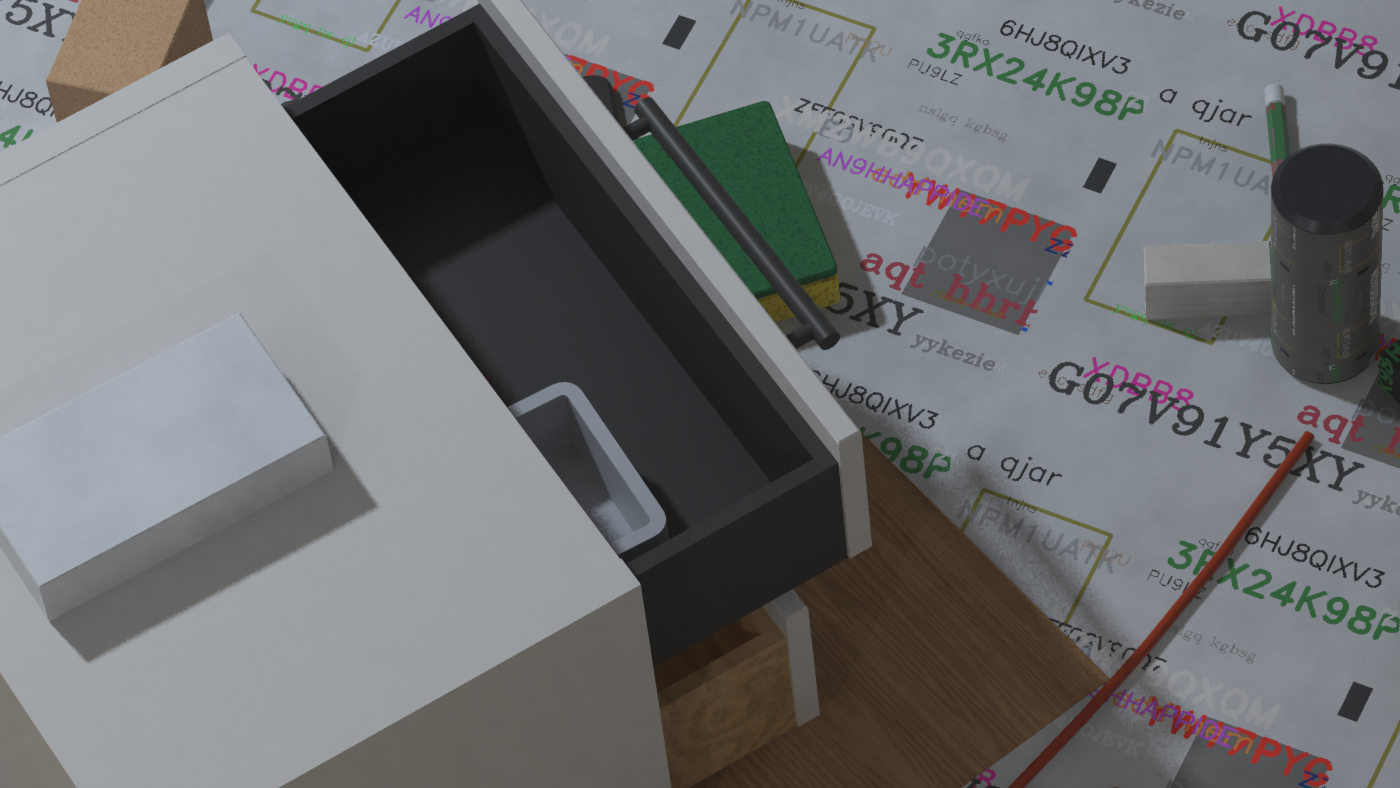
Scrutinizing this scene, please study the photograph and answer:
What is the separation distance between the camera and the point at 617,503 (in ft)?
9.62

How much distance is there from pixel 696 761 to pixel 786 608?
0.319 ft

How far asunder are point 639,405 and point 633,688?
0.18 meters

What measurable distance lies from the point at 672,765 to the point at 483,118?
0.34 meters

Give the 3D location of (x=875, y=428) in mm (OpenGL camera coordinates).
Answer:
(86, -17, -3118)

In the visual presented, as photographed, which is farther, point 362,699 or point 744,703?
point 744,703

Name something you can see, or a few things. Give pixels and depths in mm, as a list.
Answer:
- can (1326,263): 3025 mm

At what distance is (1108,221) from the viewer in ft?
10.43

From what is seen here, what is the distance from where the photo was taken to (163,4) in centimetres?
317.6

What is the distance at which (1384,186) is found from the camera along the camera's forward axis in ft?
10.43

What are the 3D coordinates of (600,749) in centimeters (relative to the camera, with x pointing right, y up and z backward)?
(-4.5, -16.0, -286.6)

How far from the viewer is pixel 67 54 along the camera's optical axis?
10.375 feet

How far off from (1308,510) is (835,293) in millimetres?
262

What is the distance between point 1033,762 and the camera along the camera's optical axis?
3.00 metres

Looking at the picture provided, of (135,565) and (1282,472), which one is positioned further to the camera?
(1282,472)

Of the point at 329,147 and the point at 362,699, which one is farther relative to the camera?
the point at 329,147

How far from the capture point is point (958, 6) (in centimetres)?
326.1

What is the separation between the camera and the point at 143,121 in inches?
116.00
